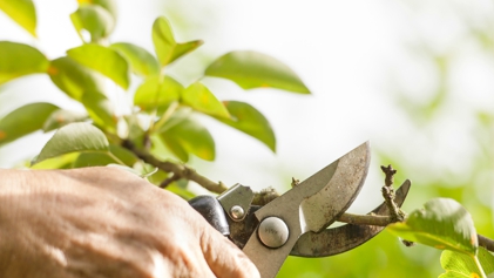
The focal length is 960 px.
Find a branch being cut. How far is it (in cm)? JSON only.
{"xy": [175, 168], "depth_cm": 51.0}
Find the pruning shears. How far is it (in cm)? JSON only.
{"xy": [266, 244], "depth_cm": 46.5}
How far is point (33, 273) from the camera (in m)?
0.385
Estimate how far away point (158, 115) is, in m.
0.577
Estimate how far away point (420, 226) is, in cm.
38.7
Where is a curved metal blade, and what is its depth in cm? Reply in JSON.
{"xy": [309, 208], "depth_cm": 46.4}
